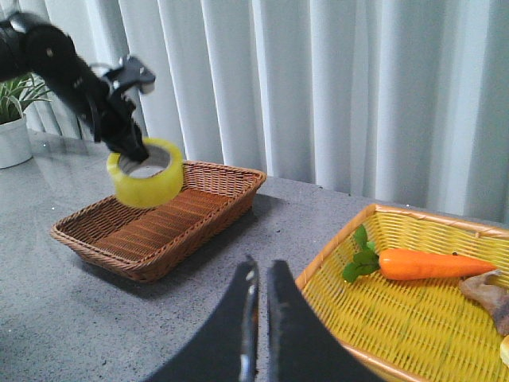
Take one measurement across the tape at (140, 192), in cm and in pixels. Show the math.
Actual size ≈ 9.9 cm
Edge pixels: (114, 183), (182, 161)
Size in pixels = √((182 - 114)² + (183 - 161)²) = 71 px
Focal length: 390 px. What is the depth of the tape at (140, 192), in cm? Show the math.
Depth = focal length · actual size / size in pixels = 390 · 9.9 / 71 = 54.4 cm
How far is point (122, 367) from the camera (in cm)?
45.7
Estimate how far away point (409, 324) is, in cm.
46.0
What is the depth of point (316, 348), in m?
0.070
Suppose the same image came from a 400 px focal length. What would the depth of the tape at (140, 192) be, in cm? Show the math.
Depth = focal length · actual size / size in pixels = 400 · 9.9 / 71 = 55.8 cm
